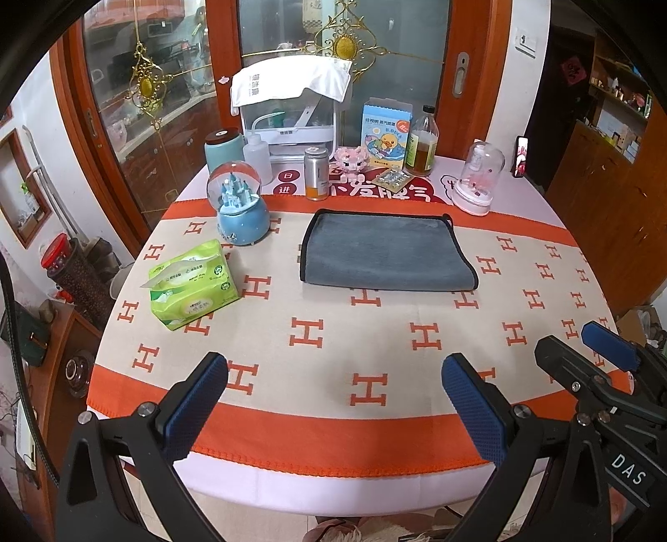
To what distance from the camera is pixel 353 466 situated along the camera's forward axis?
24.9 centimetres

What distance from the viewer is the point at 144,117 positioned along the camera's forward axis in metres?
0.635

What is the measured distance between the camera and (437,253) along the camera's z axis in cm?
43.8

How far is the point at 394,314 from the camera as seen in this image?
37.7 centimetres

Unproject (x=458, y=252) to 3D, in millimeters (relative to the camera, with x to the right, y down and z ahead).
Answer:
(237, -56, 436)

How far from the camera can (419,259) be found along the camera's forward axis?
42.6 cm

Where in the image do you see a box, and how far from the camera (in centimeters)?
(386,138), 57.7 centimeters

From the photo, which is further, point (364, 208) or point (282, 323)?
point (364, 208)

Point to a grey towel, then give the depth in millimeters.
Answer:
[386,252], 438 millimeters

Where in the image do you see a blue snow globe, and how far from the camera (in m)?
[240, 209], 0.410 m

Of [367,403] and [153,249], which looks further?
[153,249]

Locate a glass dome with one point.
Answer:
(477, 179)

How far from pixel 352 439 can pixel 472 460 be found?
0.559 feet

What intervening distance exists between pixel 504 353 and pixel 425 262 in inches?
8.17

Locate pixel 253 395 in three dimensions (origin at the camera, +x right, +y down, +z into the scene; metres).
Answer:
(-0.103, 0.147, 0.302)

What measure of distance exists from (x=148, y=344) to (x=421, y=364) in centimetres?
42.4

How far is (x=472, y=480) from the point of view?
0.729 feet

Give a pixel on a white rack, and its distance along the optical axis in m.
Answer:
[292,113], 0.542 m

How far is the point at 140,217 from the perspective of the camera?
3.284 ft

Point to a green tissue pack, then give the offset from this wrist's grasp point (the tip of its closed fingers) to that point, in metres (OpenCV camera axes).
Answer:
[192, 286], offset (-0.200, -0.029, 0.200)

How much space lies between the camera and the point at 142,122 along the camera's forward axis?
2.139 ft

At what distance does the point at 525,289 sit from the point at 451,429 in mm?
320
